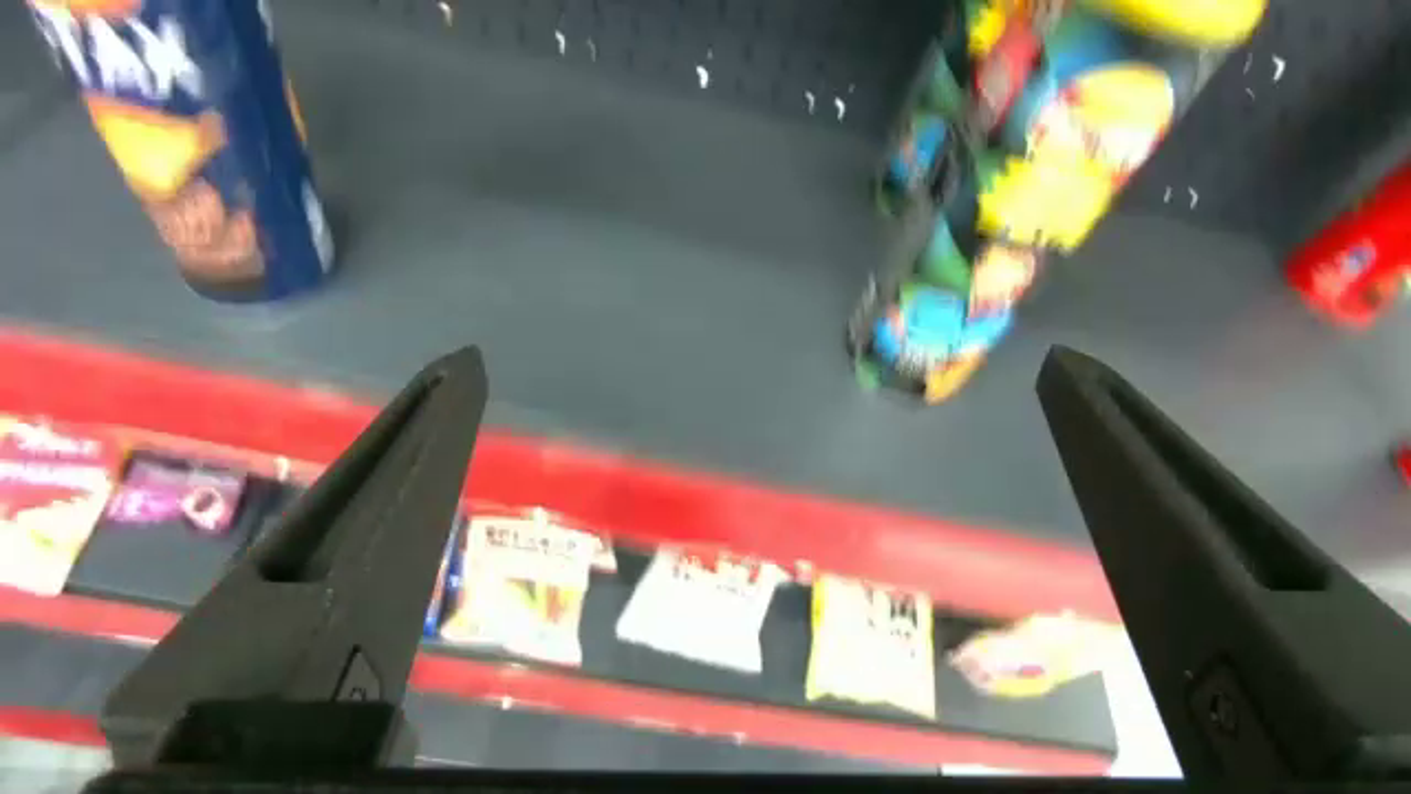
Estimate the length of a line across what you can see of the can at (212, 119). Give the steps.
Actual span ≈ 6.6 cm
Edges: (122, 171), (285, 79)
Apparent span = √((285 − 122)² + (171 − 79)²) = 187 px
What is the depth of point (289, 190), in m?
0.290
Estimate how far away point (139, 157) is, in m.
0.252
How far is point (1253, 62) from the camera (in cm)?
46.7
